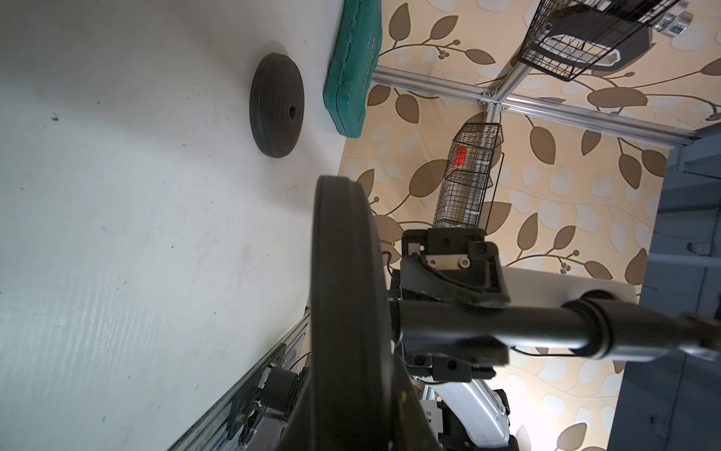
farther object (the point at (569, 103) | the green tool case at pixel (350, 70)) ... point at (569, 103)
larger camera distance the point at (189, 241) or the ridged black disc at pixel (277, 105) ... ridged black disc at pixel (277, 105)
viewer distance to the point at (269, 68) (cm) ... 26.7
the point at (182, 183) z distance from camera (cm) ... 20.5
